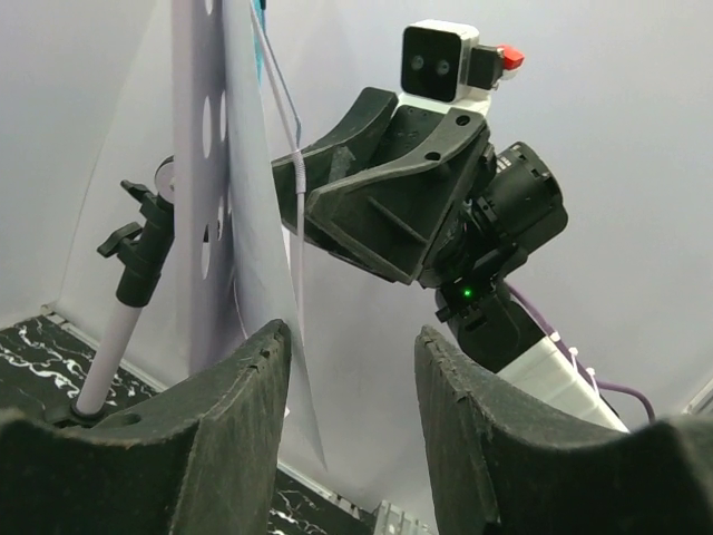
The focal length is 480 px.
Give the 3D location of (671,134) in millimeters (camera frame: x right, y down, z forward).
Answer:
(417, -176, 631)

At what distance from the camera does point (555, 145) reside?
660mm

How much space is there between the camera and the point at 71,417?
37.7cm

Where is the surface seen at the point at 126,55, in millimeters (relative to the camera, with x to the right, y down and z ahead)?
(-366, -338, 765)

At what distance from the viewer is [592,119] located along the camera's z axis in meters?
0.645

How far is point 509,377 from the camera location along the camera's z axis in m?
0.356

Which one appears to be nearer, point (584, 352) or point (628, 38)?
point (628, 38)

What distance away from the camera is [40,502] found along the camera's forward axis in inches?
1.50

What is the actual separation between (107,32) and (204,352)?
2.388 ft

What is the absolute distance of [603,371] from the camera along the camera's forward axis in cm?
72.7

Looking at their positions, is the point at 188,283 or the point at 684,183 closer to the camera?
the point at 188,283

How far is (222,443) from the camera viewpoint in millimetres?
75

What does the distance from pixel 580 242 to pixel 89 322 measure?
0.874 metres

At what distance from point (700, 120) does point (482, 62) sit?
0.507 meters

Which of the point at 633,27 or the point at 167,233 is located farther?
the point at 633,27

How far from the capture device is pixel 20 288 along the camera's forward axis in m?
0.815

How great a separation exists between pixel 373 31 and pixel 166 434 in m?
0.703

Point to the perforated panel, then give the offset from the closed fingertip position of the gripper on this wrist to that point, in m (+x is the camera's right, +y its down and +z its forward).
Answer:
(201,168), offset (-0.045, -0.049, -0.005)
